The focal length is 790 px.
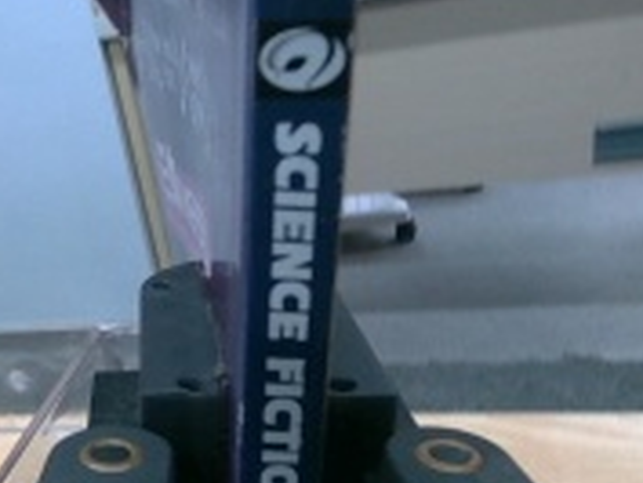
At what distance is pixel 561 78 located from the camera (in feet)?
4.61

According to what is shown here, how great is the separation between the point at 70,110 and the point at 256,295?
1536 millimetres

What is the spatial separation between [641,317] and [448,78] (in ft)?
2.10

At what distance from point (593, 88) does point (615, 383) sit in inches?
20.20

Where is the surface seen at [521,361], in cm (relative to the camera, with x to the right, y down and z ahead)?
(36.7, 23.0, 159.0)

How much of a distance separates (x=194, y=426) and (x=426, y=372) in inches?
60.51

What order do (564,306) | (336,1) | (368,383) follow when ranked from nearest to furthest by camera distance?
(336,1), (368,383), (564,306)

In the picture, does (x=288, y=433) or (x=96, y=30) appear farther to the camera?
(x=96, y=30)

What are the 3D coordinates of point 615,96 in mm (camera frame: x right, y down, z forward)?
(462, -232, 1407)

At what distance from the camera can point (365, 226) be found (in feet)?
7.08

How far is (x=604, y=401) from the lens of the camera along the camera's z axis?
4.788ft

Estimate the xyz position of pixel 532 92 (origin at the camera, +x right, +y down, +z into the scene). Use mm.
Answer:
(338, -246, 1421)

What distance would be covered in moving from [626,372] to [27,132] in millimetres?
1212

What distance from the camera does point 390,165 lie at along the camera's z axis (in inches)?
59.33

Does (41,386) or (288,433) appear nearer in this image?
(288,433)

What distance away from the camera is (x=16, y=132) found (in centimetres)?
152.4

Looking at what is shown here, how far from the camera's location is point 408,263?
2000 mm

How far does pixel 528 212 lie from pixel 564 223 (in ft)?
0.36

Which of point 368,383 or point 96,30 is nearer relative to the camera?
point 368,383

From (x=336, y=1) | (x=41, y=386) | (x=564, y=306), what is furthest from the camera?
(x=564, y=306)

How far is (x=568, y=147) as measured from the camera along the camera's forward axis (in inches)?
57.33

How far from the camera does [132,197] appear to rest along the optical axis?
5.130 feet

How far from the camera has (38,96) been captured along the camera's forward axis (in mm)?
1488
